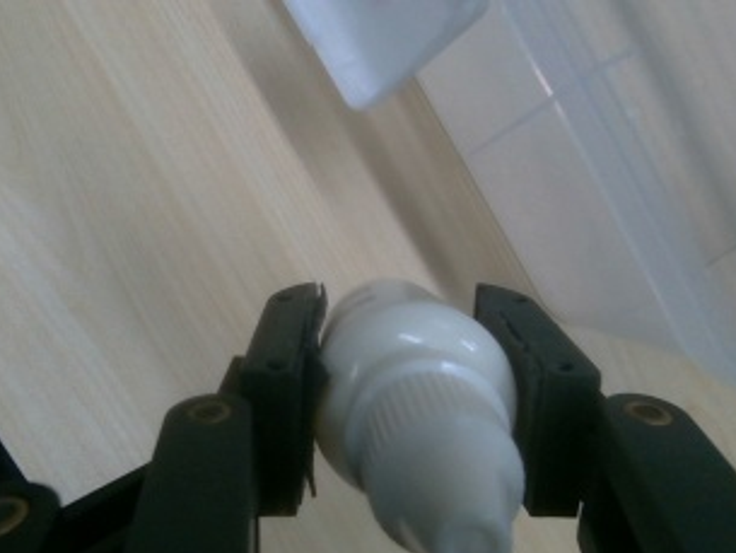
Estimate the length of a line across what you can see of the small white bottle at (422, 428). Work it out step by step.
True size ≈ 2.9 cm
Opposite edges: (317, 428), (510, 428)
Size in pixels = 510 - 317 = 193 px
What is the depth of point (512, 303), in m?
0.101
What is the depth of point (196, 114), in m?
0.201
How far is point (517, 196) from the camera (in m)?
0.213
